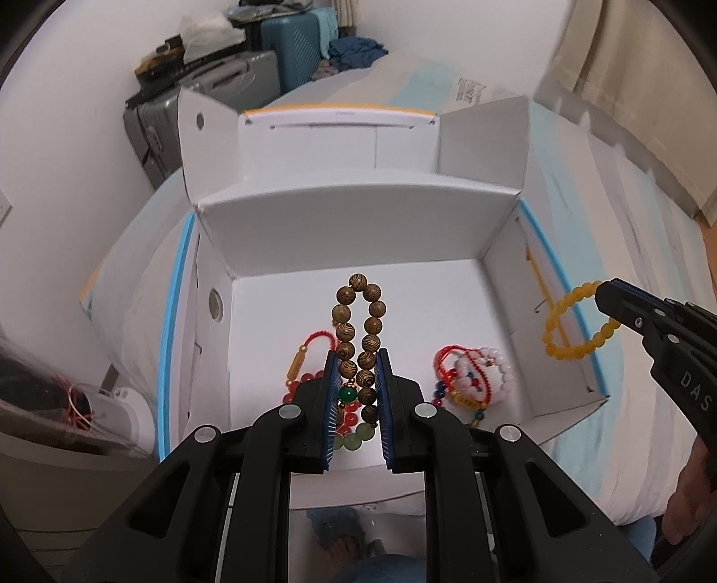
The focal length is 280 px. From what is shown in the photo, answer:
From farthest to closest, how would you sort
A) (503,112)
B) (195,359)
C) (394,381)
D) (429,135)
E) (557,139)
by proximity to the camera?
(557,139) > (429,135) > (503,112) > (195,359) > (394,381)

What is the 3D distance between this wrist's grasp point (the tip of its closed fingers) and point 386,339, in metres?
0.160

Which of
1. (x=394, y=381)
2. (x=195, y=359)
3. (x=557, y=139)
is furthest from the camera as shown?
(x=557, y=139)

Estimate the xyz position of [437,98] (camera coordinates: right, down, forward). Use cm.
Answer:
(25.2, -60.9, 67.0)

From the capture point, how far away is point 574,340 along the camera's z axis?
0.192m

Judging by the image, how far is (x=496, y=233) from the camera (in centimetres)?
30.4

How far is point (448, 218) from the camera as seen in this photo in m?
0.277

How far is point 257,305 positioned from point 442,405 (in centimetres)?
22.5

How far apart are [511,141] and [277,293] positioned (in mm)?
329

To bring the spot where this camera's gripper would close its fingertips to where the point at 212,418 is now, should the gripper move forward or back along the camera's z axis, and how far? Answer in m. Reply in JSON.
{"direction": "forward", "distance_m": 0.067}

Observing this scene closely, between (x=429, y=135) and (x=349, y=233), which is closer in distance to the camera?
(x=349, y=233)

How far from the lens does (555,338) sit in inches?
8.58

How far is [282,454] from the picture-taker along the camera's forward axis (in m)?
0.061

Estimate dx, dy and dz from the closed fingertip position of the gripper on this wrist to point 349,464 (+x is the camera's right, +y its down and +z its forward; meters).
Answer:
(-0.006, 0.124, 0.094)

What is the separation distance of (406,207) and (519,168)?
0.145m

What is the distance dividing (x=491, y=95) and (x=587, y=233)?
646 mm

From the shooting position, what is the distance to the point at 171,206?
396mm

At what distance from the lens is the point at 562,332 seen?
209 mm

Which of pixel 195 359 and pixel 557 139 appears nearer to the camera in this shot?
pixel 195 359

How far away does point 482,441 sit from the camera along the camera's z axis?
67 mm

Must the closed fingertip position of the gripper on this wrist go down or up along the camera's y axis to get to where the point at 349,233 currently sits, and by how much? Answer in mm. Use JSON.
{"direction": "up", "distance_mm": 97}

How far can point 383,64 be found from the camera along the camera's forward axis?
2.511 feet

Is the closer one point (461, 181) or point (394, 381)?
point (394, 381)

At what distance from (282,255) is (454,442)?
0.868ft

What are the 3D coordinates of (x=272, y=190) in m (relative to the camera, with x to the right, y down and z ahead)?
(-0.073, -0.090, 0.218)

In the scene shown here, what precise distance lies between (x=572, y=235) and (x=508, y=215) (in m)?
0.281

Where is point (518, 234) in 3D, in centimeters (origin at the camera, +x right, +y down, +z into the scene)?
(18.1, -6.7, 26.5)
